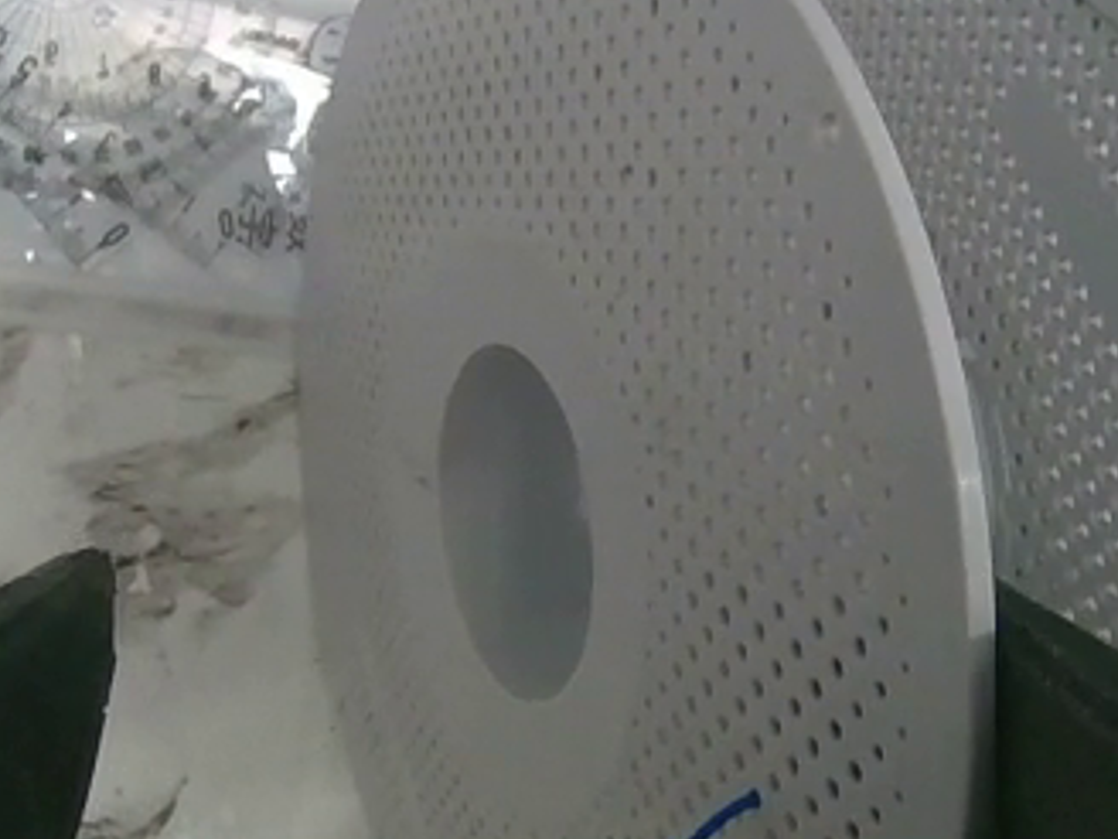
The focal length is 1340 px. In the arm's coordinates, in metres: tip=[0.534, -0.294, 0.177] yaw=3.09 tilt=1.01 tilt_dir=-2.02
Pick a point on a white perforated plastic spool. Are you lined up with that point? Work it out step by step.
White perforated plastic spool: pixel (639, 424)
Going straight down, the gripper lands at: (159, 525)
Gap right in the image: about 0.021 m
Gap up in the image: about 0.018 m
Image right, in the arm's axes = (cos(yaw), sin(yaw)) = (cos(3.09), sin(3.09)) = (-0.999, 0.052)
Image up, in the arm's axes = (-sin(yaw), cos(yaw)) = (-0.052, -0.999)
Move = gap right * image right + gap up * image up = 0.021 * (-0.999, 0.052) + 0.018 * (-0.052, -0.999) = (-0.022, -0.017) m
Target = tip + move = (0.534, -0.294) + (-0.022, -0.017) = (0.512, -0.311) m
Length of the move = sqrt((-0.022)^2 + (-0.017)^2) = 0.028 m
Lined up (within 0.02 m)? 0.028 >= 0.02, so no
